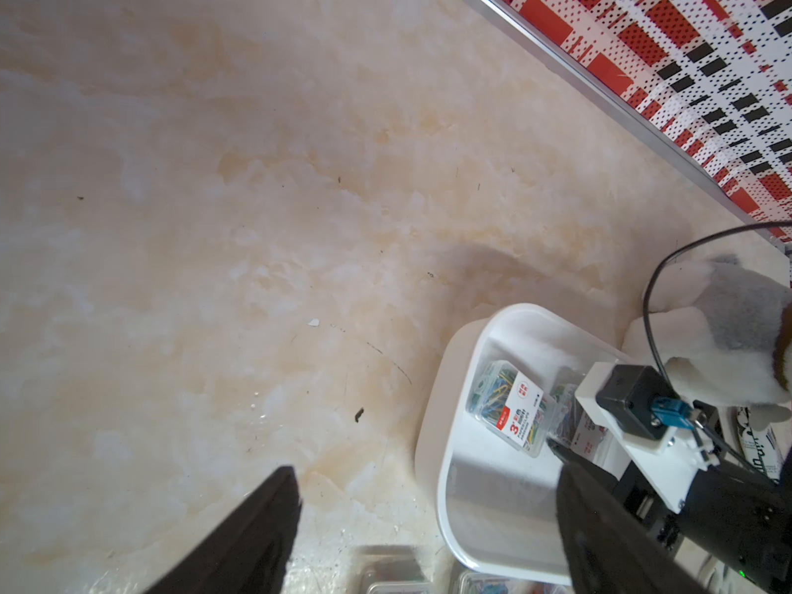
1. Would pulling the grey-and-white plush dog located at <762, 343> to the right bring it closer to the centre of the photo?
no
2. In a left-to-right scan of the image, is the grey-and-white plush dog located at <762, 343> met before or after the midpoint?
after
